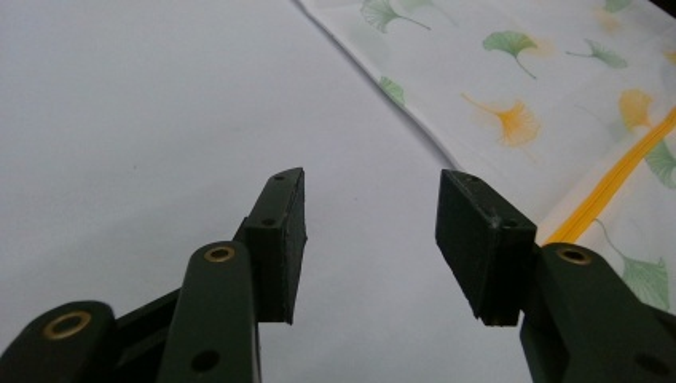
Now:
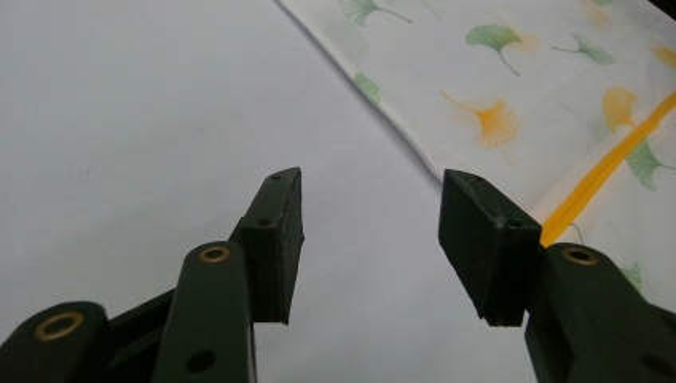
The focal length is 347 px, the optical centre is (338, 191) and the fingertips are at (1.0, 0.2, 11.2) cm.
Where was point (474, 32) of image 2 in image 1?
[490, 38]
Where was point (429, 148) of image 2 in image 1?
[455, 148]
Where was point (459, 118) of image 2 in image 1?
[481, 119]
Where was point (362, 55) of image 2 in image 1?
[386, 59]
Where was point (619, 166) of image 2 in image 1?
[638, 165]
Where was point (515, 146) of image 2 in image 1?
[537, 145]
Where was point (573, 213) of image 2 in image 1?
[596, 209]
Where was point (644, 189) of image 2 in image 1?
[664, 187]
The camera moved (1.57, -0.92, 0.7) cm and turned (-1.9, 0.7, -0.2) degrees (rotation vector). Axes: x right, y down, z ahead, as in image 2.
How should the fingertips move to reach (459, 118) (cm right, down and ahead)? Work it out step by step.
Same point in image 1: (481, 119)
Lens distortion: small
Corrected for the turn = (481, 119) rotated by (1.9, -0.7, 0.2) degrees = (477, 108)
Parallax in x = 477 - 459 = 18 px
Pixels from centre = 477 - 338 = 139 px
Depth = (focal length × move right - pixels from centre × move ahead) / parallax = (347 × 1.57 - 139 × 0.7) / 18 = (544.79 - 97.3) / 18 = 447.49 / 18 = 24.9 cm
Right of the camera = (x - centre x) × depth / focal length = (459 - 338) × 24.9 / 347 = 8.7 cm
Down from the camera = (y - centre y) × depth / focal length = (118 - 191) × 24.9 / 347 = -5.2 cm
From the fingertips = (right, down, depth) - fingertips = (8.7, -5.2, 24.9) - (1.0, 0.2, 11.2) = (7.7, -5.4, 13.7) cm
Between the fingers? no
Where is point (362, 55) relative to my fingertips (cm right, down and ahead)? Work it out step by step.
Same point in image 1: (386, 59)
Lens distortion: small
Corrected for the turn = (386, 59) rotated by (1.9, -0.7, 0.2) degrees = (383, 46)
Parallax in x = 383 - 362 = 21 px
Pixels from centre = 383 - 338 = 45 px
Depth = (focal length × move right - pixels from centre × move ahead) / parallax = (347 × 1.57 - 45 × 0.7) / 21 = (544.79 - 31.5) / 21 = 513.29 / 21 = 24.4 cm
Right of the camera = (x - centre x) × depth / focal length = (362 - 338) × 24.4 / 347 = 1.7 cm
Down from the camera = (y - centre y) × depth / focal length = (55 - 191) × 24.4 / 347 = -9.6 cm
From the fingertips = (right, down, depth) - fingertips = (1.7, -9.6, 24.4) - (1.0, 0.2, 11.2) = (0.7, -9.8, 13.2) cm
Between the fingers? no
